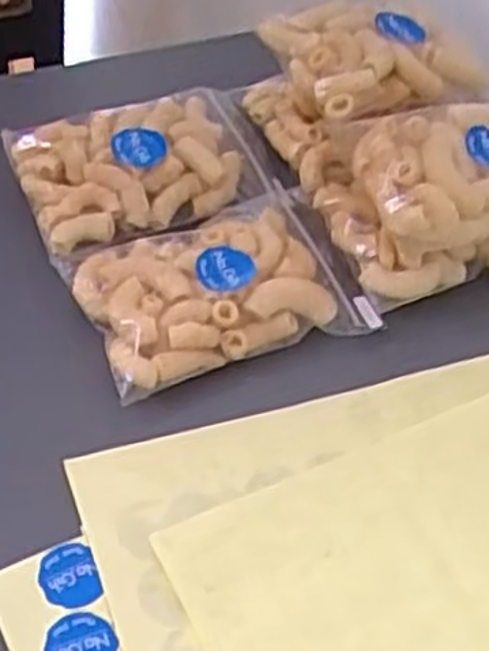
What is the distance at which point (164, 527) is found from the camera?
0.395 metres

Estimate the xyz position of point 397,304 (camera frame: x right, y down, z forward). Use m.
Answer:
(0.076, -0.009, 0.480)

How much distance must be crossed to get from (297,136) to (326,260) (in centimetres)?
8.2

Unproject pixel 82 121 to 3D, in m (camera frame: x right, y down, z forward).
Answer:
(-0.089, -0.110, 0.511)

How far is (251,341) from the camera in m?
0.454

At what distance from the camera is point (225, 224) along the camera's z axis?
482 millimetres

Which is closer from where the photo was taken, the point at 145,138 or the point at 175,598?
the point at 175,598

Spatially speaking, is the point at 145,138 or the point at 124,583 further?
the point at 145,138

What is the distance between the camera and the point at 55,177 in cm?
49.5

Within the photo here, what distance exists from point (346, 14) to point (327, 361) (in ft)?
0.653

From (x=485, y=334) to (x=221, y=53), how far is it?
0.260 metres

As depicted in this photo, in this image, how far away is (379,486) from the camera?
0.425 metres

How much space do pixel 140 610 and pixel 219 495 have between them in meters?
0.065

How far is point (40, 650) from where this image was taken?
1.161 ft

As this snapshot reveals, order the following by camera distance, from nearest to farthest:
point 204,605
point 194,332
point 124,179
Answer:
point 204,605
point 194,332
point 124,179

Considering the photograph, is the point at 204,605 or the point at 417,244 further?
the point at 417,244

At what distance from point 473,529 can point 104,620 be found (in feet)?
0.562

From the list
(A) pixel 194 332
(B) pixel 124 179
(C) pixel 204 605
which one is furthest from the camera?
(B) pixel 124 179

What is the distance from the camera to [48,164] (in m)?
0.496

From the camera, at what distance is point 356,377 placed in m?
0.466

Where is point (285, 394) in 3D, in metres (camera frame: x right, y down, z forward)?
(0.020, 0.034, 0.453)

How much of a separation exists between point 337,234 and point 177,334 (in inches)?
4.42

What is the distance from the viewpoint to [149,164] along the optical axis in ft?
1.643
